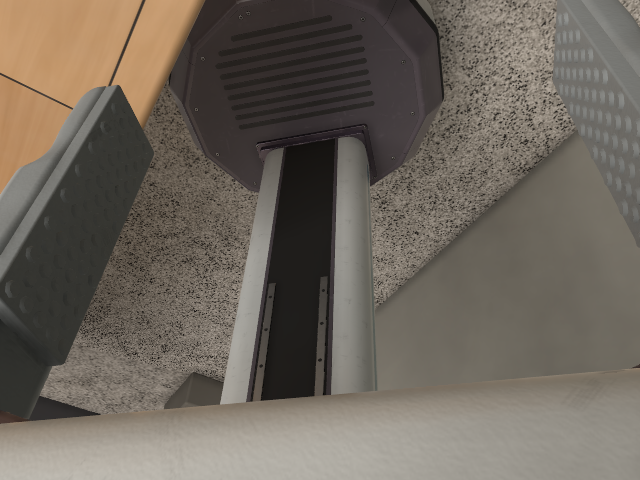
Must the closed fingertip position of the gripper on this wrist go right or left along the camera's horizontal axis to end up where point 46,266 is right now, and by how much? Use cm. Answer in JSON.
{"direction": "left", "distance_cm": 5.4}

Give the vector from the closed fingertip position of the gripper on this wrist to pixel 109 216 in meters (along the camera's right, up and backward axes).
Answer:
(-0.051, -0.033, 0.012)

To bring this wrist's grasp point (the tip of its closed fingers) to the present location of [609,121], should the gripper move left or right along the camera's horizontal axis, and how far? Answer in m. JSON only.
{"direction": "right", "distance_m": 0.049}

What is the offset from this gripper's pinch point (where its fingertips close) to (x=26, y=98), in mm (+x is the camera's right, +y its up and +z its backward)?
(-294, 101, -422)

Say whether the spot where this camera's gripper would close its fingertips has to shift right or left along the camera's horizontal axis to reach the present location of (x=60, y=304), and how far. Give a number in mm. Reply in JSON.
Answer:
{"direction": "left", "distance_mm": 53}

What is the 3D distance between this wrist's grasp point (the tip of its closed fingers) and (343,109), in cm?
97.1

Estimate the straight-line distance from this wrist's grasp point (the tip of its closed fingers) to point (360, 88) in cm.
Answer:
95.1

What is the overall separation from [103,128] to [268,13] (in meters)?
0.910

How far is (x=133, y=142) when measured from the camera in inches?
5.77

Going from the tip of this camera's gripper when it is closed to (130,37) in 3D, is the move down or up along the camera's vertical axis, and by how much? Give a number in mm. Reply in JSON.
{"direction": "up", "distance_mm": 145}

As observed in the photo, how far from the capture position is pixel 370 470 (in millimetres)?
44

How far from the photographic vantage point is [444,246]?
1.680 m

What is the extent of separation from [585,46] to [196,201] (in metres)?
1.539

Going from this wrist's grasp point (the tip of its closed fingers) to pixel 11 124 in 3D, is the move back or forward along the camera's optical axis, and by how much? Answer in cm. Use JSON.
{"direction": "forward", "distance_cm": 44.4}

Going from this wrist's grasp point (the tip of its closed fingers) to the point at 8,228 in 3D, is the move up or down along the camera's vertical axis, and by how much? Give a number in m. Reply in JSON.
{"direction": "down", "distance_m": 0.037}

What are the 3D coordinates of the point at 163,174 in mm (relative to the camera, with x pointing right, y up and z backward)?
(-423, 177, -1533)

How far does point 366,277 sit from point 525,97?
742 millimetres

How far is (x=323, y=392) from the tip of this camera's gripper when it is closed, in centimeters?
60.9

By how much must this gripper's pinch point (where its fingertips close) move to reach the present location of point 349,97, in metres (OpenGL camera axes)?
(0.053, 0.230, -0.929)

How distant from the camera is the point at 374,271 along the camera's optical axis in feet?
5.793
